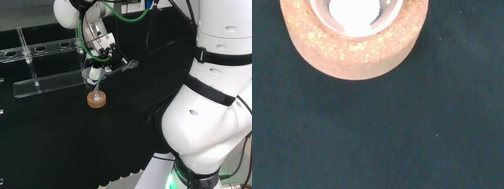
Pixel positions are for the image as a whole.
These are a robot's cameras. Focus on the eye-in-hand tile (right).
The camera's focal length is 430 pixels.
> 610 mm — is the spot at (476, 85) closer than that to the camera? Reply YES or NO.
YES.
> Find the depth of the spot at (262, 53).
245 mm.
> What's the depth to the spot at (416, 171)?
235 mm.
